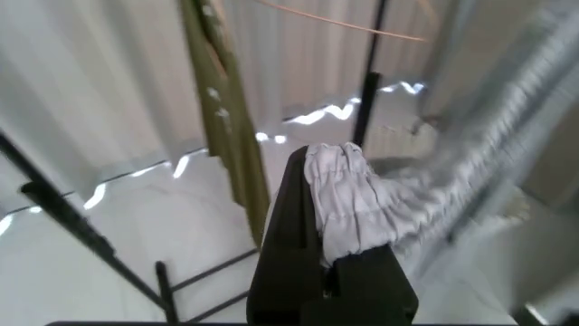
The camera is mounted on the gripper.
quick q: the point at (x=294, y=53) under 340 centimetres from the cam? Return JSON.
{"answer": true}
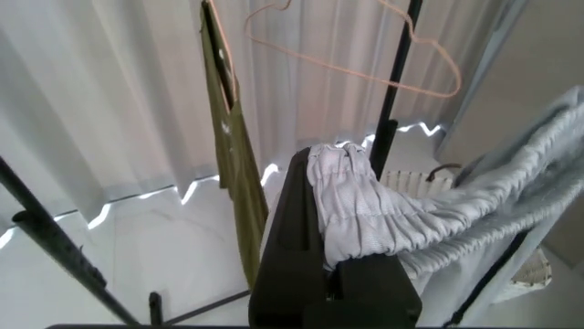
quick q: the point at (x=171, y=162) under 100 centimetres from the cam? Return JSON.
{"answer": false}
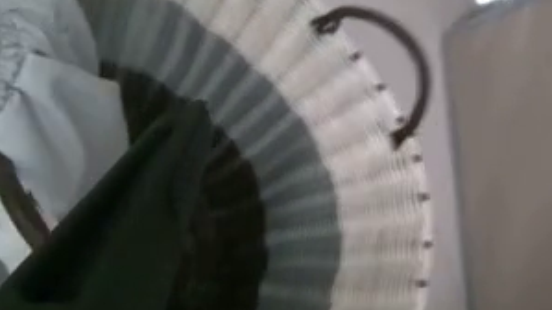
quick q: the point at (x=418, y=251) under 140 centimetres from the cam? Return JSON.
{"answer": true}
